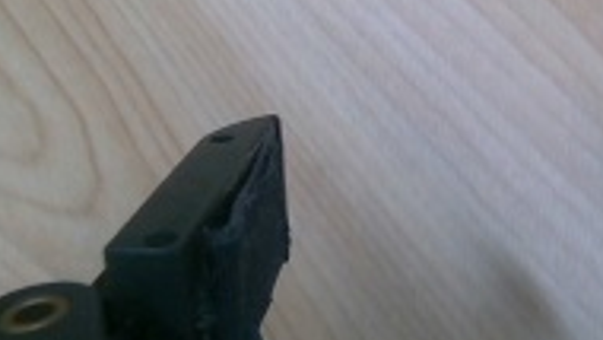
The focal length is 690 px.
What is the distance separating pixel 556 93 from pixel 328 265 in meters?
0.060

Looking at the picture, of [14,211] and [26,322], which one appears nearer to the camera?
[26,322]

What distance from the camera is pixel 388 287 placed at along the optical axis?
128mm

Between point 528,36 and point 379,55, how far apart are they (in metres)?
0.034

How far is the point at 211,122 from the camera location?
0.137 m

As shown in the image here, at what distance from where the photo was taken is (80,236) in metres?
0.129

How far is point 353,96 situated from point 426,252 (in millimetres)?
34

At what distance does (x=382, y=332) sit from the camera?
12.5cm

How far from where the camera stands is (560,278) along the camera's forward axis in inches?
5.04

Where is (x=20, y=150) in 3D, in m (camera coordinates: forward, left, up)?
(0.134, 0.048, 0.004)

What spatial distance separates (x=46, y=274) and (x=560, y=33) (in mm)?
110

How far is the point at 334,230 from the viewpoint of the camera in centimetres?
13.1

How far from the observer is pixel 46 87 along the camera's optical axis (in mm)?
138

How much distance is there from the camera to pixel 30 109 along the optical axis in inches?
5.36

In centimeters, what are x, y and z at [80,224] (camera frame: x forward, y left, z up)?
(13.0, 3.7, -0.9)

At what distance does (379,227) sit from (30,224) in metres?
0.060

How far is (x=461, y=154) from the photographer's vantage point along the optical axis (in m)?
0.135

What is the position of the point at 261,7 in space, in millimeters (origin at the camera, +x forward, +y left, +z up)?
(144, 8, 33)

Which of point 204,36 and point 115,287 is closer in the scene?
point 115,287

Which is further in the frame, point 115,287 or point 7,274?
point 7,274

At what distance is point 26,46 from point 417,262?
84 mm
